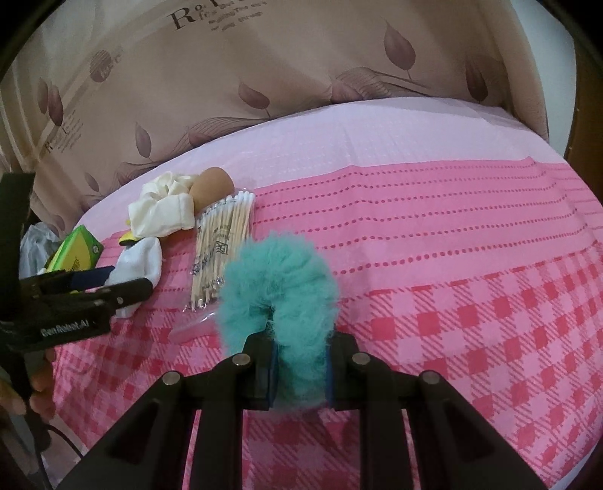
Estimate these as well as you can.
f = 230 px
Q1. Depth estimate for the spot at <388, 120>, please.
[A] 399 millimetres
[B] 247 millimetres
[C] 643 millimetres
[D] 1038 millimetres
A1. [B] 247 millimetres

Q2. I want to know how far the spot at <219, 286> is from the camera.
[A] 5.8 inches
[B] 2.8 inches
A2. [A] 5.8 inches

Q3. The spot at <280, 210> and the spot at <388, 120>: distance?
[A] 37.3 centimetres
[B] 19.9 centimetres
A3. [B] 19.9 centimetres

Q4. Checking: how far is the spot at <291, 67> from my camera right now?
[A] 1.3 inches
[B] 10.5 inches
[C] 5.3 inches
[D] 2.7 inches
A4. [B] 10.5 inches

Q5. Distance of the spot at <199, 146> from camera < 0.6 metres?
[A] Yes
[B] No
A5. [A] Yes

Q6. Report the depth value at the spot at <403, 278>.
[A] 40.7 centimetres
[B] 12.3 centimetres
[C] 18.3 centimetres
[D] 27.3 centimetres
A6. [B] 12.3 centimetres

